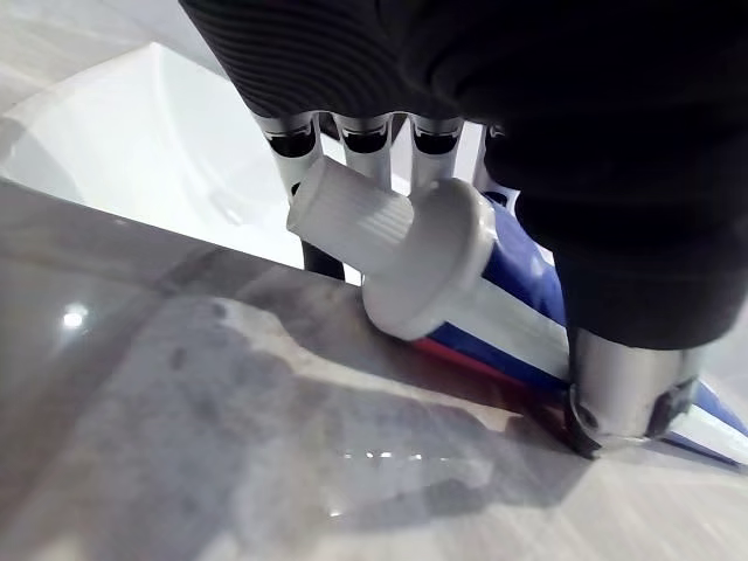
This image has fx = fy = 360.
the white cap breadth:
26 mm
